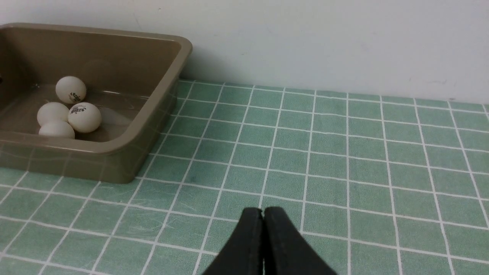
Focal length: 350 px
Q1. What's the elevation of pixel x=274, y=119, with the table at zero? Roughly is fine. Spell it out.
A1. zero millimetres

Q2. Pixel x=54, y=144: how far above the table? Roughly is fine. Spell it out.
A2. eighty-seven millimetres

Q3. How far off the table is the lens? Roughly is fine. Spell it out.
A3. three hundred eighteen millimetres

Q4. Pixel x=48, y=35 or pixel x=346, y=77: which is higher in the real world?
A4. pixel x=48, y=35

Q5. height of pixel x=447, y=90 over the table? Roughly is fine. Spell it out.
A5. sixteen millimetres

